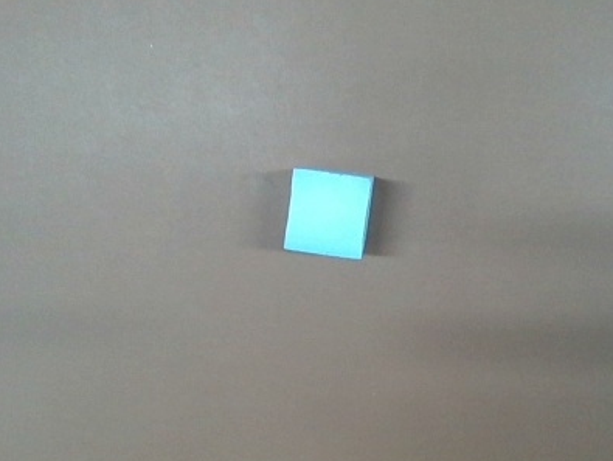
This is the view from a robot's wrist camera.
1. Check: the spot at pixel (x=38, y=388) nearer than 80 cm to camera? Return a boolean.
true
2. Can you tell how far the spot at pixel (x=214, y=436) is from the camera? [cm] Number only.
54.0
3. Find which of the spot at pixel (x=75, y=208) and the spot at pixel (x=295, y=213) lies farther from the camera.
spot at pixel (x=75, y=208)
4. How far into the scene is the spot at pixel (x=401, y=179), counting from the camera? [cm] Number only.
49.5
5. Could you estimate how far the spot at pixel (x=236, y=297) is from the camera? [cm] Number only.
52.4
